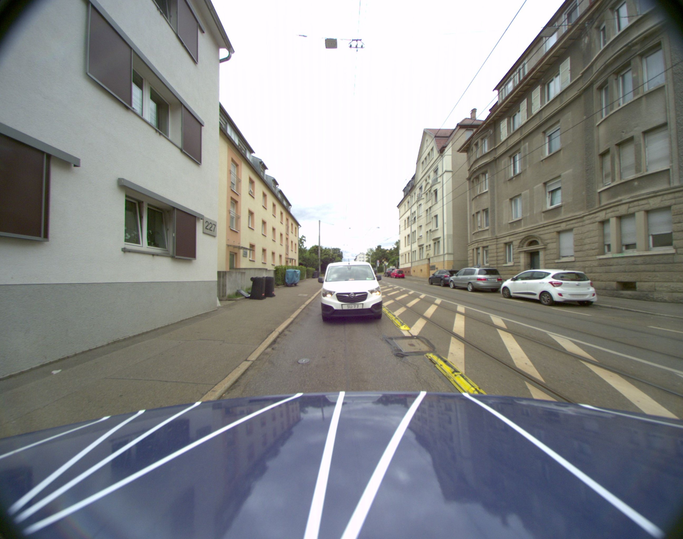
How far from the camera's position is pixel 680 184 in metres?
8.61

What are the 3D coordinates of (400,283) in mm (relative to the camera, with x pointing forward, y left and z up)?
(24233, -5863, -1101)

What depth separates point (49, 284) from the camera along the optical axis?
354 cm

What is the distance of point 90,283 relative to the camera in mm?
4114

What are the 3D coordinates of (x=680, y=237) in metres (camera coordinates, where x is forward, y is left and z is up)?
(8.67, -12.22, 1.26)

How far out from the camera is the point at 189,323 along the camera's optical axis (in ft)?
21.9

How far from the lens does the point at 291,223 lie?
33.4m

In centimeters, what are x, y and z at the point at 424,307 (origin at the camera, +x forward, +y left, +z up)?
(964, -330, -143)

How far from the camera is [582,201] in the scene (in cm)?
1245

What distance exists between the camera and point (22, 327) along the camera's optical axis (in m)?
3.20

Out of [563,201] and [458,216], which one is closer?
[563,201]

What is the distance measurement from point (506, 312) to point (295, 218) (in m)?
30.3

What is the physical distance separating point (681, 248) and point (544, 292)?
4.40 m

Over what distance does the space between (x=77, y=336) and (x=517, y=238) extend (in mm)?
21581

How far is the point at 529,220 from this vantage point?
16000mm

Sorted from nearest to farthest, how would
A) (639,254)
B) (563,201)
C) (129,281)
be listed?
(129,281)
(639,254)
(563,201)

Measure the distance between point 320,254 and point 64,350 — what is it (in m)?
43.2

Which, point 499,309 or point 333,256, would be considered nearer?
point 499,309

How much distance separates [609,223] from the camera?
10795mm

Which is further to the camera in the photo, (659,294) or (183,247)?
(659,294)

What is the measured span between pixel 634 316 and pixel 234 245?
18.9 meters

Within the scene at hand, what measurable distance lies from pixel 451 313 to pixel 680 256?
28.3 ft

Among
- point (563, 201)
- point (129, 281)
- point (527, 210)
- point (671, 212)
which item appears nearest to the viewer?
point (129, 281)
